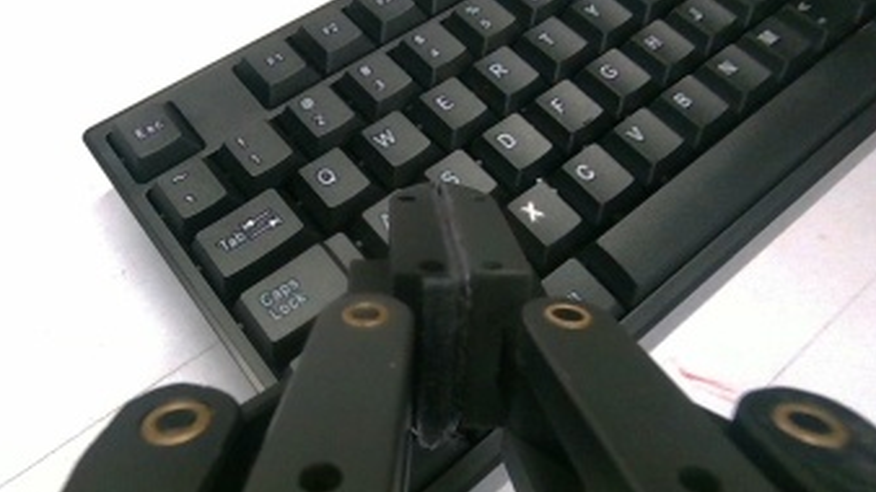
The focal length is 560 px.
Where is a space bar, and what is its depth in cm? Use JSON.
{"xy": [641, 249], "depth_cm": 12.9}
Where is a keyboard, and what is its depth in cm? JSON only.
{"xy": [646, 104], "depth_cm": 15.3}
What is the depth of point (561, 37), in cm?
15.4
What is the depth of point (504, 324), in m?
0.08
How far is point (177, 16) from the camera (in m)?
0.19
